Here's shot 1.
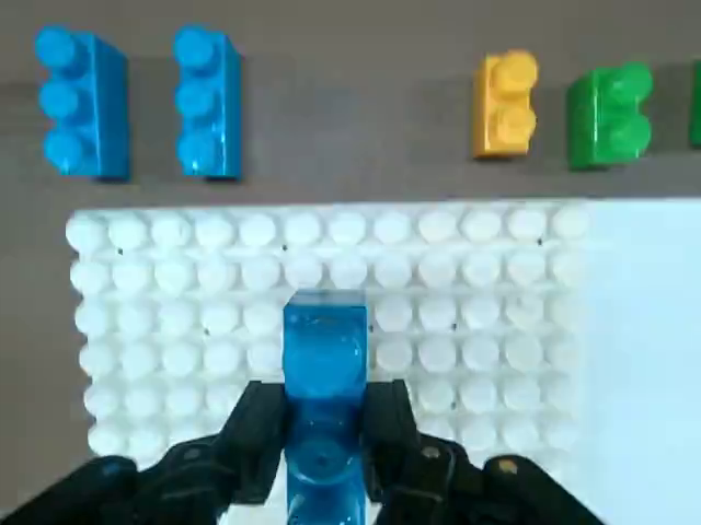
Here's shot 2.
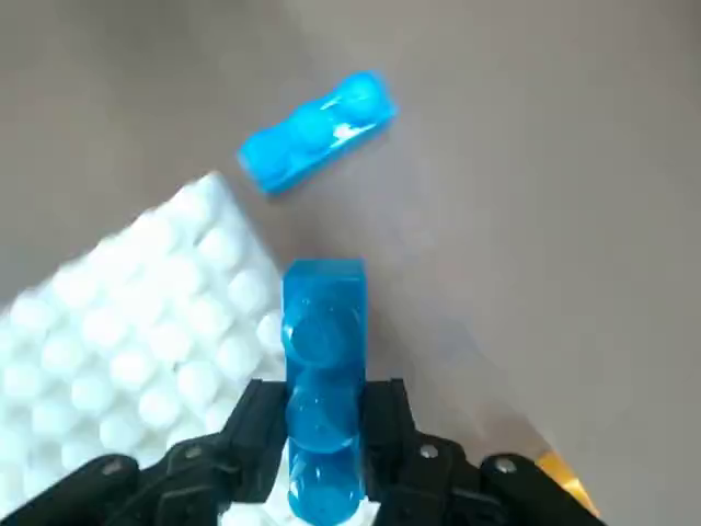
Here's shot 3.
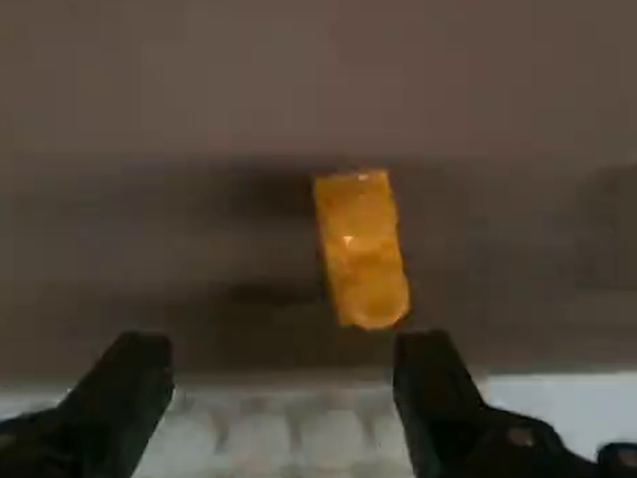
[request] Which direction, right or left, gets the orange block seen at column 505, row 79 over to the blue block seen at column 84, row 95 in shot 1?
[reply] left
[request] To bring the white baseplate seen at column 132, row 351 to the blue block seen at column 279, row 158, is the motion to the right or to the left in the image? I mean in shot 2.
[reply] right
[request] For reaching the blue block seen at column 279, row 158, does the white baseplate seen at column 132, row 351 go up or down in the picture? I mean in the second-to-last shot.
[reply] up
